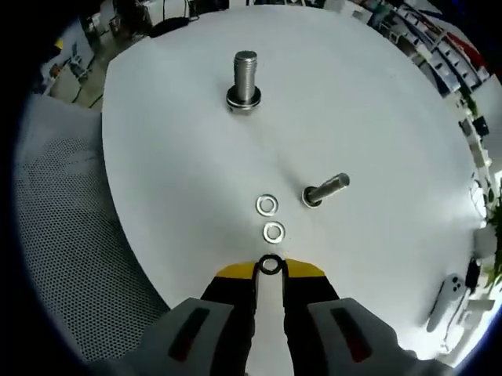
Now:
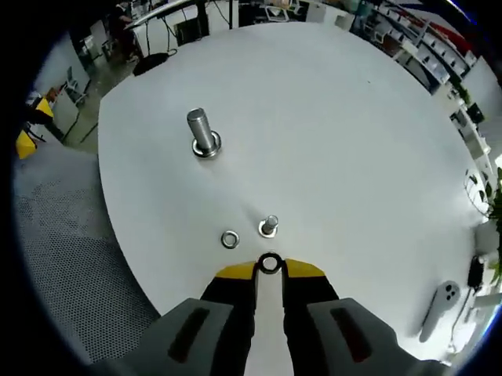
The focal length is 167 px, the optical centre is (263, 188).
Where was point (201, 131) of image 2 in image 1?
[246, 77]
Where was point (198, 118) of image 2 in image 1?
[249, 60]
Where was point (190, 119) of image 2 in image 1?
[238, 59]
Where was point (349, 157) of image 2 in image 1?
[381, 137]
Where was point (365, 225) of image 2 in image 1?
[396, 205]
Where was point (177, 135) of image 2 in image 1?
[203, 88]
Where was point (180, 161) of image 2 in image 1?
[206, 114]
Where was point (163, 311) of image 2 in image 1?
[169, 299]
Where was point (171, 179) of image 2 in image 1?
[194, 133]
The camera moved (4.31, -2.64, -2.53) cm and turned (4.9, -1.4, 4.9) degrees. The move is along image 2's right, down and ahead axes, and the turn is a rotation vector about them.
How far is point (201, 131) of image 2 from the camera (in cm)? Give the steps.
Match in image 1: (246, 77)
Lens distortion: too large to triangulate
Depth ≈ 15.4 cm
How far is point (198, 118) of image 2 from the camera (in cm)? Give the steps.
Match in image 1: (249, 60)
Lens distortion: too large to triangulate
Depth ≈ 13.7 cm
